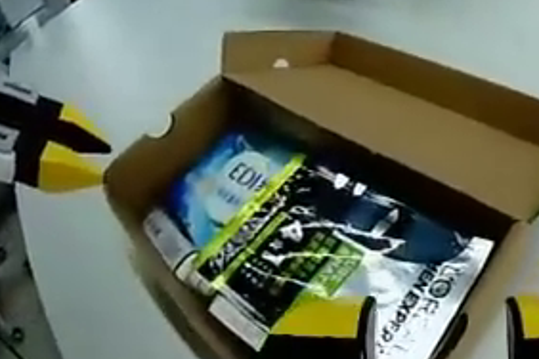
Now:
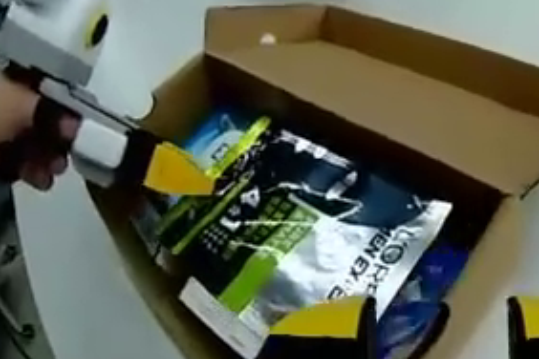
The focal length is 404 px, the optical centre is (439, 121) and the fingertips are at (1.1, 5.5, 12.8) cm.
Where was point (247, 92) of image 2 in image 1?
[264, 115]
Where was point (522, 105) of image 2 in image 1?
[523, 134]
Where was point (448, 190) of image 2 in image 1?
[461, 215]
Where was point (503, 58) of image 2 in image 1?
[504, 89]
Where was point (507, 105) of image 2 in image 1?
[509, 134]
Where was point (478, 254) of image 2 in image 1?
[489, 275]
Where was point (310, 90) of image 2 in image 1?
[324, 115]
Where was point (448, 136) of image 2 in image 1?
[456, 163]
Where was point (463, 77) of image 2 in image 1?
[467, 106]
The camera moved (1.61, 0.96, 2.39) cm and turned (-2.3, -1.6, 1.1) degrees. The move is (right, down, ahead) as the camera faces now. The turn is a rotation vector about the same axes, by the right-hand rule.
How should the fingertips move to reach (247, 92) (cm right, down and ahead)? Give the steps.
Match in image 1: (264, 115)
Lens distortion: too large to triangulate
Depth by eye ≈ 29.6 cm
Right of the camera ≈ -15.3 cm
Down from the camera ≈ -2.3 cm
Offset = (right, down, depth) - fingertips = (-15.3, -2.3, 29.6) - (1.1, 5.5, 12.8) = (-16.4, -7.8, 16.8) cm
If I closed now, would that point be between the fingertips? no
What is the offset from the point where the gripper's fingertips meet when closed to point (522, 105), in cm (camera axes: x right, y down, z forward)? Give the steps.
Match in image 1: (523, 134)
Lens distortion: small
Without the rotation = (523, 134) rotated by (2.3, 1.6, -1.1) degrees = (535, 116)
Shift in x = 535 - 522 = 13 px
Pixels from centre = 535 - 439 = 96 px
Depth = (focal length × move right - pixels from centre × move ahead) / shift = (404 × 1.61 - 96 × 2.39) / 13 = (650.44 - 229.44) / 13 = 421 / 13 = 32.4 cm
Right of the camera = (x - centre x) × depth / focal length = (522 - 439) × 32.4 / 404 = 6.7 cm
Down from the camera = (y - centre y) × depth / focal length = (105 - 121) × 32.4 / 404 = -1.3 cm
Offset = (right, down, depth) - fingertips = (6.7, -1.3, 32.4) - (1.1, 5.5, 12.8) = (5.6, -6.8, 19.6) cm
If I closed now, would that point be between the fingertips? no
